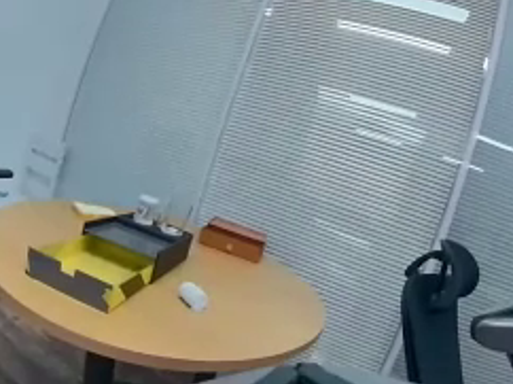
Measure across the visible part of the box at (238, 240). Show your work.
Actual span ≈ 23.2 cm
Edge pixels: (204, 229), (264, 249)
Apparent span = √((264 − 204)² + (249 − 229)²) = 63 px
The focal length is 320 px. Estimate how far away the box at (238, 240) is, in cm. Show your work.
Depth = focal length × actual span / apparent span = 320 × 23.2 / 63 = 117.8 cm
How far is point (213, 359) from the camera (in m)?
0.492
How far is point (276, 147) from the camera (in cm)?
142.3
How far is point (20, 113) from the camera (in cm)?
162.2
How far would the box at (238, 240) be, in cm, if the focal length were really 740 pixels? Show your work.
Depth = focal length × actual span / apparent span = 740 × 23.2 / 63 = 272.5 cm
